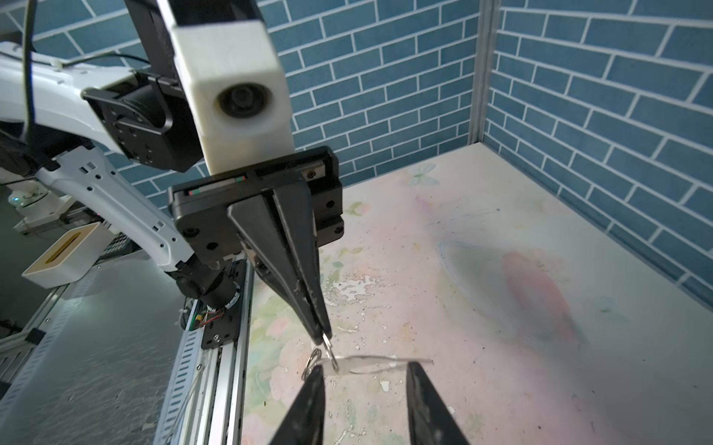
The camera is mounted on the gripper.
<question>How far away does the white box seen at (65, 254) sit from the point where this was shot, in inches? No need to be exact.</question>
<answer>The range from the camera to the white box seen at (65, 254) is 28 in.</answer>
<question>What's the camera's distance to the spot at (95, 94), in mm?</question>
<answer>The estimated depth of the spot at (95, 94) from the camera is 184 mm.</answer>
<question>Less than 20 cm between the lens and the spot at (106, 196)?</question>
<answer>No</answer>
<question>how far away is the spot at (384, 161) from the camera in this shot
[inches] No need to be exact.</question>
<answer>In this image, the depth of the spot at (384, 161) is roughly 31 in.</answer>
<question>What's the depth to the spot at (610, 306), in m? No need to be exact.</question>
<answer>The z-distance from the camera to the spot at (610, 306) is 0.40 m.</answer>
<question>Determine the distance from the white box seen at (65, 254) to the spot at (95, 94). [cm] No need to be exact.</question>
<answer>Measured in 3D, the distance from the white box seen at (65, 254) to the spot at (95, 94) is 86 cm.</answer>
